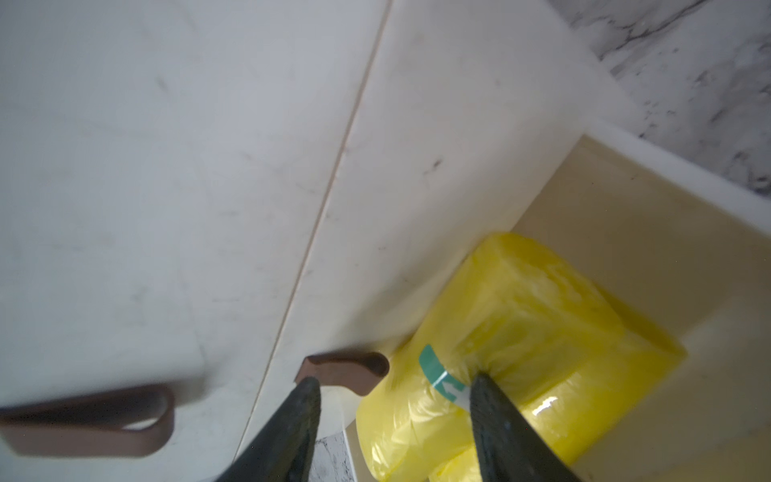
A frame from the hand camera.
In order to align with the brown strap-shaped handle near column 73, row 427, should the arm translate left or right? left
